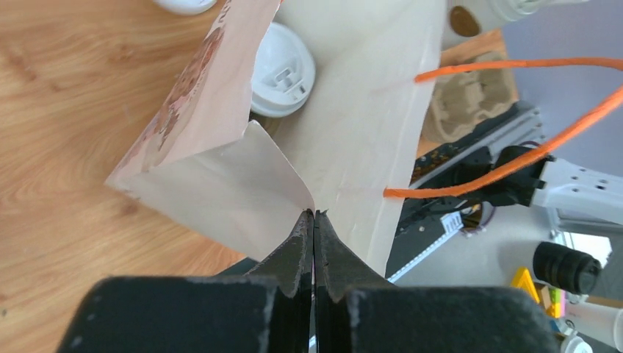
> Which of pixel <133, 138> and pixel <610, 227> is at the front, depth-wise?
Pixel <133, 138>.
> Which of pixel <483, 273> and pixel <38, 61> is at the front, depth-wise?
Pixel <38, 61>.
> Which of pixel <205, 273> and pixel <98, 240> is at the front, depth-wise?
Pixel <98, 240>.
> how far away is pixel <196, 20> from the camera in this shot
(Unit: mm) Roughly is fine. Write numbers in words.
Three hundred eighty-one millimetres.
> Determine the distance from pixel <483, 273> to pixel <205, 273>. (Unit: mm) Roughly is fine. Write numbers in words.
Five hundred thirty-six millimetres.
